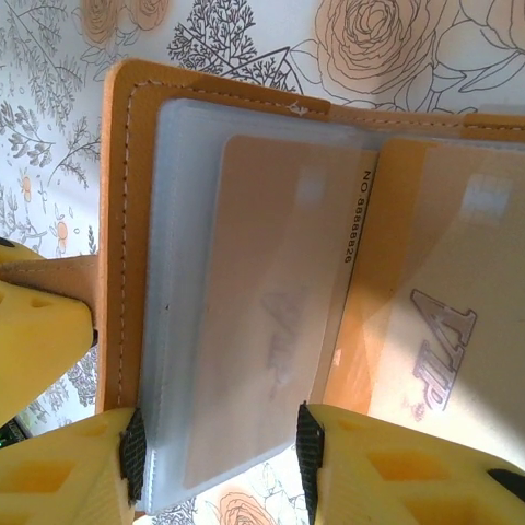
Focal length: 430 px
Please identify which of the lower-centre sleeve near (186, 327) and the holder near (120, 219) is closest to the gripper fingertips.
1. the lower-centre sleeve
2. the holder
1
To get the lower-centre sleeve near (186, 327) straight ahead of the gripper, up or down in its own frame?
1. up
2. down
1
